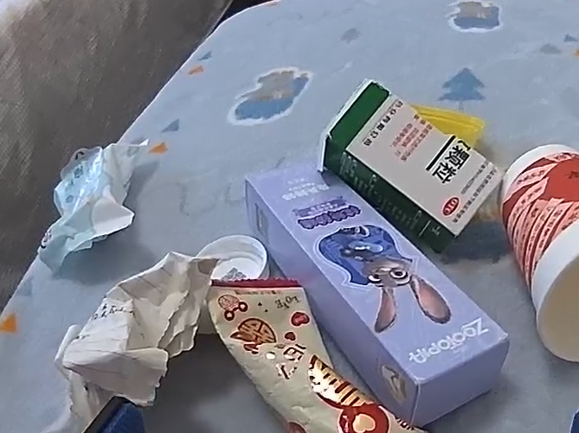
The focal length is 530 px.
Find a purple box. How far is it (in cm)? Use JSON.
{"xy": [368, 286], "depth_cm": 20.7}
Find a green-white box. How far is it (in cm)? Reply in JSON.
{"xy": [411, 165], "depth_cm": 24.2}
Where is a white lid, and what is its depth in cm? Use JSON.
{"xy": [234, 257], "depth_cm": 27.6}
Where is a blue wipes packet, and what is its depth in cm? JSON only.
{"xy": [91, 204], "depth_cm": 27.0}
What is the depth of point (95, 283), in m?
0.277
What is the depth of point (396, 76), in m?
0.399
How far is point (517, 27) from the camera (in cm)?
45.2
